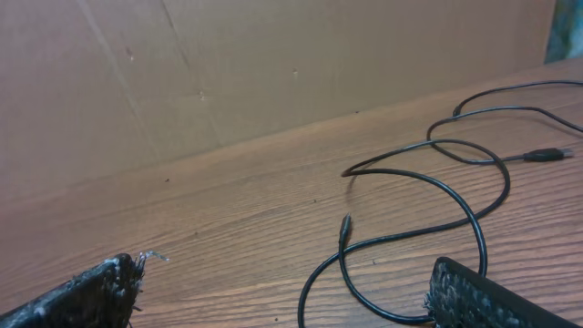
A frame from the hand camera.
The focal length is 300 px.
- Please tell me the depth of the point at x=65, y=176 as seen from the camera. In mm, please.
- About 683 mm.
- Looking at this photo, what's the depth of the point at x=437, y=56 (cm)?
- Looks like 56.4 cm.
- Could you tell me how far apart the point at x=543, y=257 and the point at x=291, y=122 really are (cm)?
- The distance is about 46.2 cm.
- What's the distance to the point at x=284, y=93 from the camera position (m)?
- 0.596 m or so.
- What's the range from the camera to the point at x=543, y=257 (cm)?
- It's about 24.9 cm away.
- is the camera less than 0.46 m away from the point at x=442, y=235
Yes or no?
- Yes.
